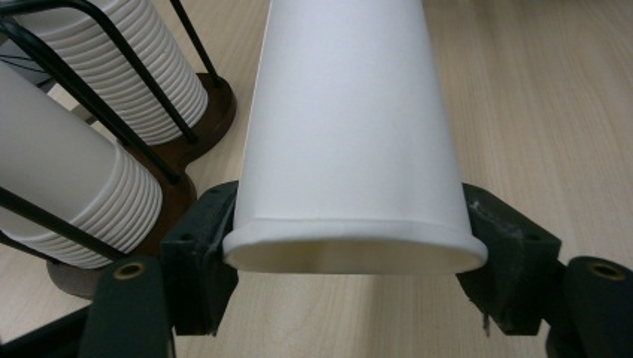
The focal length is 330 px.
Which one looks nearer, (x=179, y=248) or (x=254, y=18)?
(x=179, y=248)

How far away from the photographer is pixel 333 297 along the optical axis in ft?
0.579

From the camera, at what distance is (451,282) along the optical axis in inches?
6.63

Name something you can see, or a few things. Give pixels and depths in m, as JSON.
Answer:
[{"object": "cup", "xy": [351, 127], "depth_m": 0.059}]

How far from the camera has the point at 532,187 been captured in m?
0.190

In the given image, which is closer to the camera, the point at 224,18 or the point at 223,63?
the point at 223,63

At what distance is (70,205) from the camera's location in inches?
6.54

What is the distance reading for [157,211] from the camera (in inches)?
8.51

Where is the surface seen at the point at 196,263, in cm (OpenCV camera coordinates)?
(-2.4, 1.6, 6.3)

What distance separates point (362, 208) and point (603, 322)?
38mm

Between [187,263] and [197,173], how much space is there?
7.79 inches

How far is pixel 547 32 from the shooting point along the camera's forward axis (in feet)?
0.868

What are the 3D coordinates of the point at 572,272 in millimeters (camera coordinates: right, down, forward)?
(44, 16, 55)

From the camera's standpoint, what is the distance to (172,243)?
0.063 m

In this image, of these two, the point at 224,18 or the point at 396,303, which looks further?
the point at 224,18

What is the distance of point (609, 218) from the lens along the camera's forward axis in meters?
0.171

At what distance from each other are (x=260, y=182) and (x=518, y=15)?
1.064 ft

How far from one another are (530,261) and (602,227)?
157 millimetres
